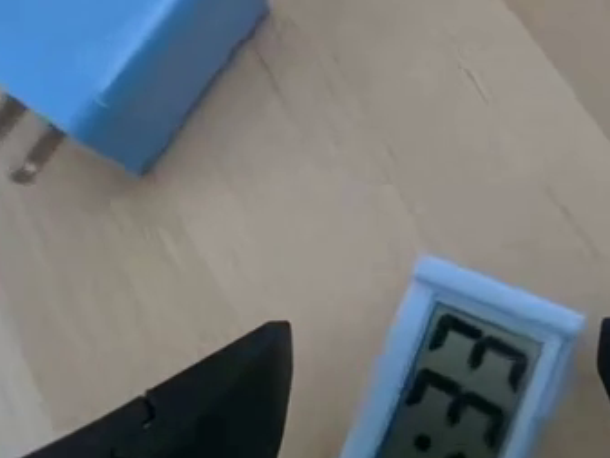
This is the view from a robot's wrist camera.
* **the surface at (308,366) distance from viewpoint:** 132 mm
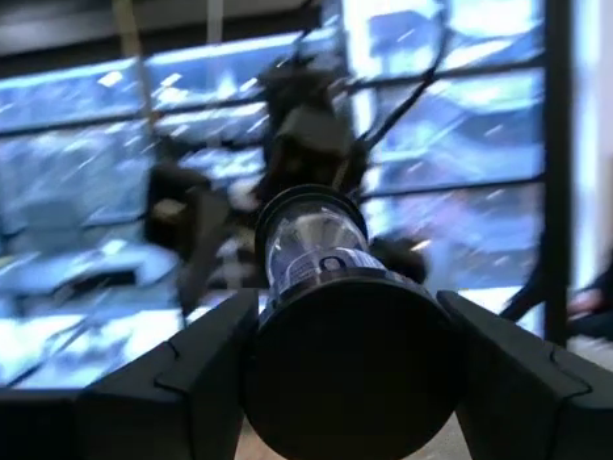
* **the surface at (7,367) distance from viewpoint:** 3007 mm
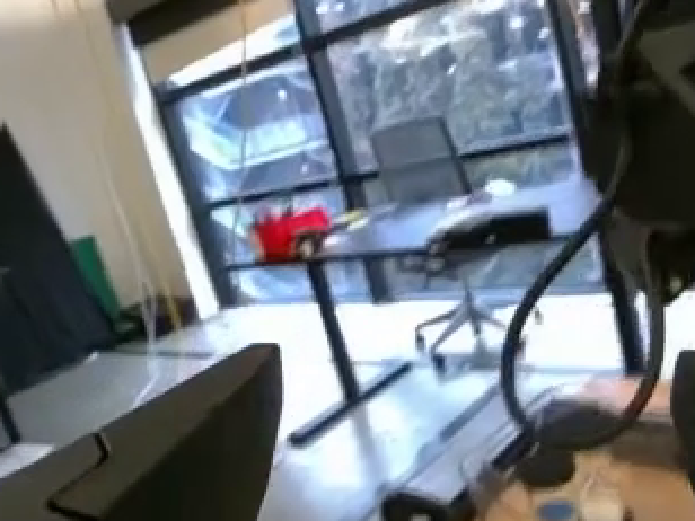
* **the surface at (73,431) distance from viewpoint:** 4033 mm
